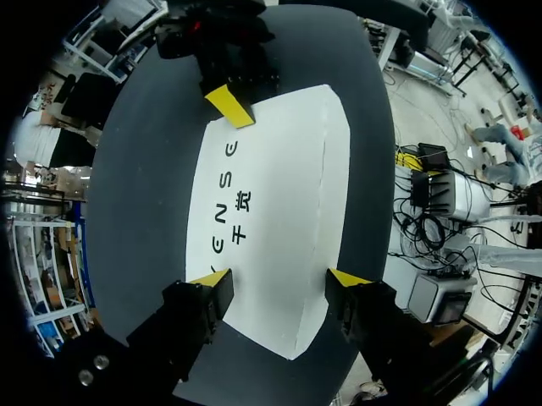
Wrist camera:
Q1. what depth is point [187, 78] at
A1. It's about 24.3 centimetres away.

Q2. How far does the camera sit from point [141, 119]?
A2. 25.5 centimetres or so.

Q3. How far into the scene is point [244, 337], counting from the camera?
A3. It's roughly 20.0 centimetres from the lens.

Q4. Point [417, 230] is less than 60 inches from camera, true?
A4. Yep.

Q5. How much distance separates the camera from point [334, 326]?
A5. 18.4 centimetres.

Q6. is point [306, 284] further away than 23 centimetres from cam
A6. Nope.

